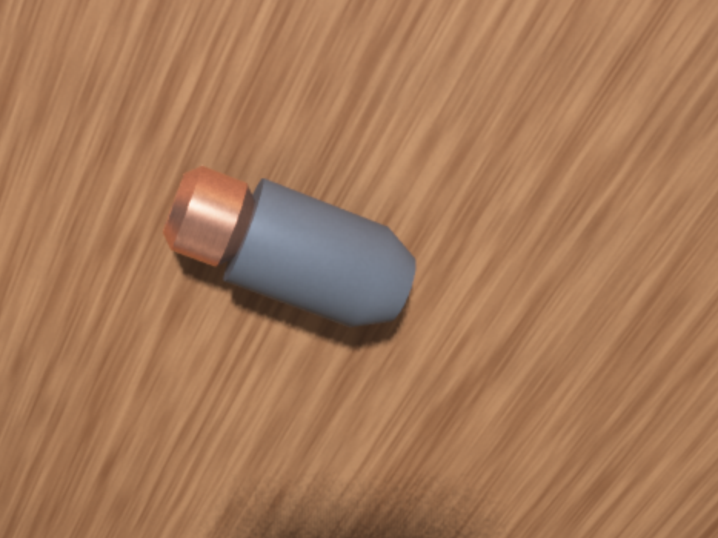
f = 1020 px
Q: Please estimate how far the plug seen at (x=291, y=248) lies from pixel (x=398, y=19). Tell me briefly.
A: About 4.5 centimetres, straight-line.
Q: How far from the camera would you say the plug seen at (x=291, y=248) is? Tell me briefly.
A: Depth: 18.3 centimetres.
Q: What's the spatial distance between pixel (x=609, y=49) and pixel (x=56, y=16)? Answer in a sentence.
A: I get 10.0 centimetres.
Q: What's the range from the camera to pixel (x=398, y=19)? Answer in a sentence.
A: I'd estimate 18.4 centimetres.
